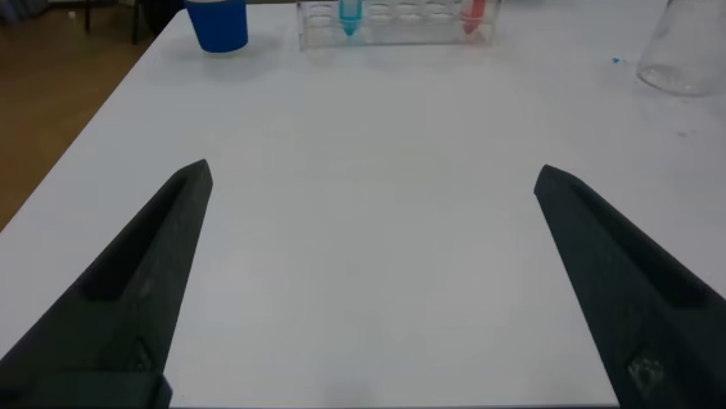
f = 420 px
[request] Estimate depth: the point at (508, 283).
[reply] It's roughly 26.7 centimetres from the lens.
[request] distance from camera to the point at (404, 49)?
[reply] It's roughly 50.0 centimetres from the lens.
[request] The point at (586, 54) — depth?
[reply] 49.6 centimetres.
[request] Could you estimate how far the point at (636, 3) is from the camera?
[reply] Roughly 61.1 centimetres.
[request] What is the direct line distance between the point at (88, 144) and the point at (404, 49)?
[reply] They're about 35.7 centimetres apart.
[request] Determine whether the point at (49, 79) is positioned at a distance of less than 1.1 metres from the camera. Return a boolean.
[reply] False
